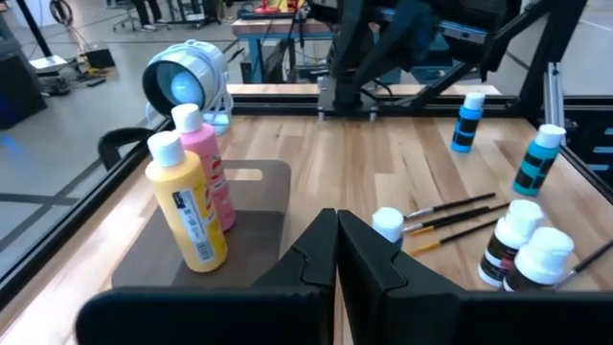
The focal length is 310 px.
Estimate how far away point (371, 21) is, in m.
0.298
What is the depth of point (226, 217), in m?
0.394
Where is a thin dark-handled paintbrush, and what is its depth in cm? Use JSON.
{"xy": [461, 202], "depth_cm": 43.3}
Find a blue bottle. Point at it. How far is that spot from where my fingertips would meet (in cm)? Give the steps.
Where the fingertips would meet: at (337, 229), depth ≈ 11.0 cm
Blue bottle: at (543, 148), depth ≈ 40.3 cm
Forward = object depth - fingertip depth = 40.3 - 11.0 = 29.3 cm
Right of the fingertips ≈ 29.9 cm
Down from the fingertips ≈ -5.5 cm
Total distance = √(forward² + right² + down²) = √(29.3² + 29.9² + (-5.5)²) = 42.2 cm
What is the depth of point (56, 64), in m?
3.506
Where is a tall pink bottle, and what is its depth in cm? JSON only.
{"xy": [196, 132], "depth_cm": 33.2}
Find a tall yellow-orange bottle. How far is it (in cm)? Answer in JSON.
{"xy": [175, 172], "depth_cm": 27.8}
